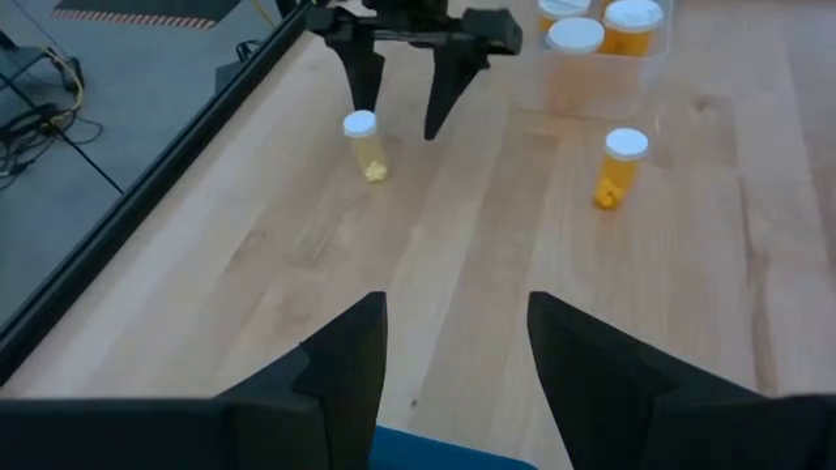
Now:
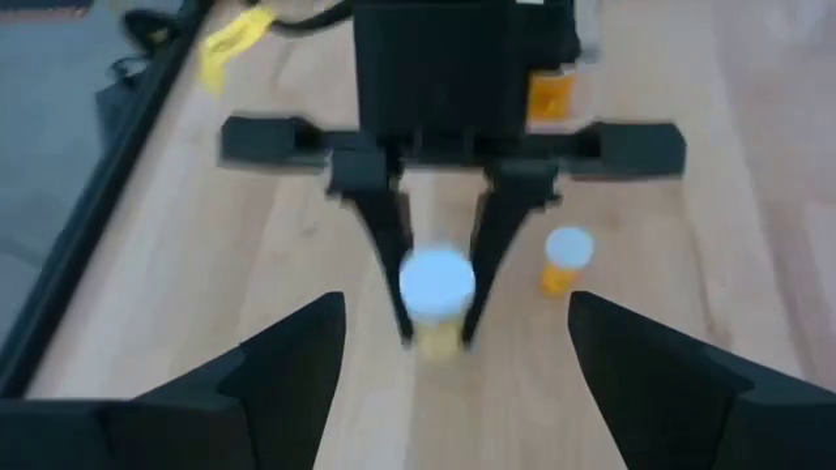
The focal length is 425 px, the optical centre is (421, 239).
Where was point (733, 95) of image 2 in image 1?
[797, 84]
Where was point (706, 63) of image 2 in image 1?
[773, 59]
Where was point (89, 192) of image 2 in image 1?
[222, 91]
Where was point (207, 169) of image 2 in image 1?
[318, 90]
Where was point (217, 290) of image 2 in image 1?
[309, 172]
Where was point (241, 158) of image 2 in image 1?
moved
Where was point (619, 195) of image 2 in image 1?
[676, 145]
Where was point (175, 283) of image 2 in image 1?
[275, 164]
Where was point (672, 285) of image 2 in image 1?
[716, 216]
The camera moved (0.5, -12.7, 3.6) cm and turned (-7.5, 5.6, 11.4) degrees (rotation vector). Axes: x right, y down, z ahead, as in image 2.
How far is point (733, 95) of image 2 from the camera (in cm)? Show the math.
Same point in image 1: (797, 84)
Lens distortion: small
Without the rotation = (797, 84) rotated by (7.5, -5.6, -11.4) degrees = (709, -36)
Shift in y = -36 - 95 = -131 px
Pixels from centre = -36 - 239 = -275 px
Depth = (focal length * move down - pixels from centre * move ahead) / shift = (425 * (-12.7) - (-275) * 3.6) / (-131) = (-5397.5 - (-990)) / (-131) = -4407.5 / (-131) = 33.6 cm
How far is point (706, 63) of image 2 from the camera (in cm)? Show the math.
Same point in image 1: (773, 59)
Lens distortion: small
Without the rotation = (773, 59) rotated by (7.5, -5.6, -11.4) degrees = (684, -59)
Shift in y = -59 - 63 = -122 px
Pixels from centre = -59 - 239 = -298 px
Depth = (focal length * move down - pixels from centre * move ahead) / shift = (425 * (-12.7) - (-298) * 3.6) / (-122) = (-5397.5 - (-1072.8)) / (-122) = -4324.7 / (-122) = 35.4 cm
